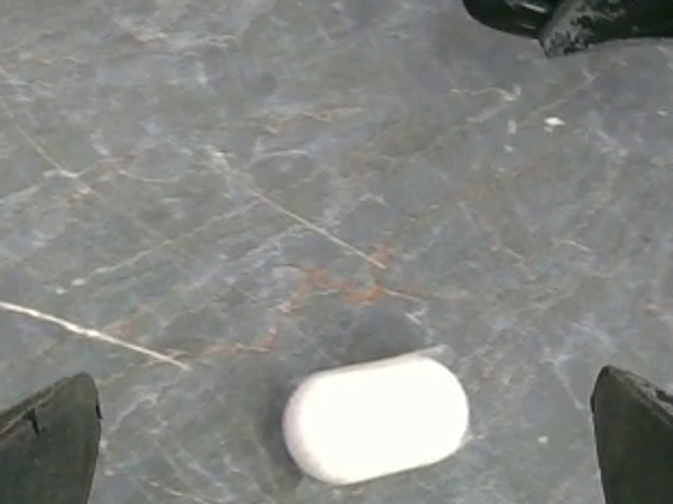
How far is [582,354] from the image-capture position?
35.0 centimetres

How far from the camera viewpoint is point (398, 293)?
0.34 m

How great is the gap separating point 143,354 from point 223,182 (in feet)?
0.26

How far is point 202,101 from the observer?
35.8 cm

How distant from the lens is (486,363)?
1.104ft

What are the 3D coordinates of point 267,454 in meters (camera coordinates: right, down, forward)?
(-0.024, 0.071, 0.298)

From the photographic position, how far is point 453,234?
1.181ft

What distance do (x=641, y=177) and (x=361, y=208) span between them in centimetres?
14.3

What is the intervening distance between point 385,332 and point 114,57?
0.519 feet

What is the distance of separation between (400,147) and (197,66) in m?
0.09

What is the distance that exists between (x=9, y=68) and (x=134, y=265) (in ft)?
0.32

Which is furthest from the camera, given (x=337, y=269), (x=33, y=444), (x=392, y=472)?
(x=337, y=269)

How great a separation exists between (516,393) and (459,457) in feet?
0.12

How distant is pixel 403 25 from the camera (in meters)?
0.41

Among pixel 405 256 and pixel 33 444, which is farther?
pixel 405 256

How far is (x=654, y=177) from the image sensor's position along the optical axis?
0.40m

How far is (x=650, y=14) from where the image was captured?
311mm

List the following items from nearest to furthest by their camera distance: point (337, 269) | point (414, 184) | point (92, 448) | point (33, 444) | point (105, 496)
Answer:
point (33, 444) → point (92, 448) → point (105, 496) → point (337, 269) → point (414, 184)

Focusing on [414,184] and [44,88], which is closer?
[44,88]

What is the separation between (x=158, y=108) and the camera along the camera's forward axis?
351 millimetres

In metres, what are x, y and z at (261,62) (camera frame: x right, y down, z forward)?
(-0.032, -0.082, 0.375)

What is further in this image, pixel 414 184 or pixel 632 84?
pixel 632 84

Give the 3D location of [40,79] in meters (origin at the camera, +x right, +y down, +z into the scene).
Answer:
(-0.117, -0.068, 0.343)
